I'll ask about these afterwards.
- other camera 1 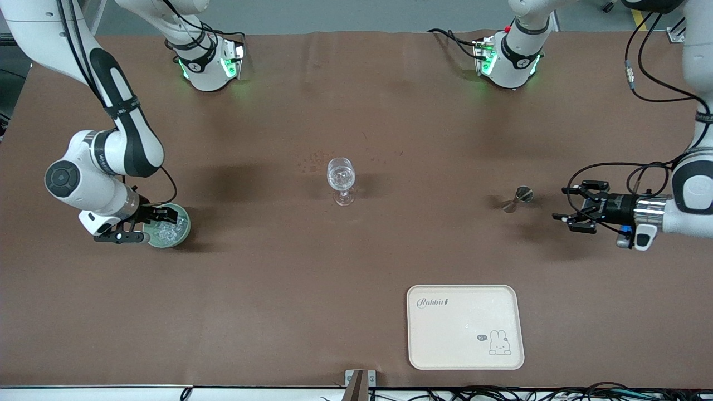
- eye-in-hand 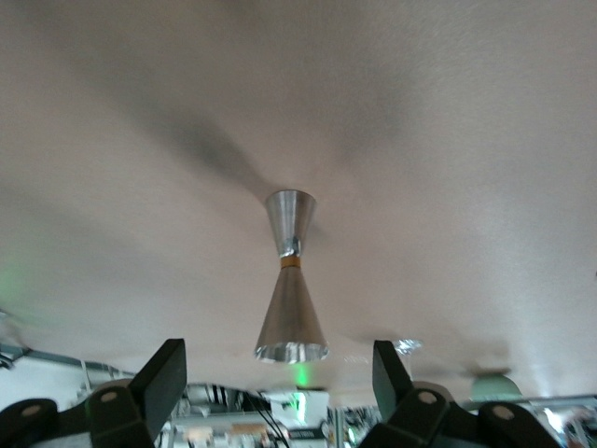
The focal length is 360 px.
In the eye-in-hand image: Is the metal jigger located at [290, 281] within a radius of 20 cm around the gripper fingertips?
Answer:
yes
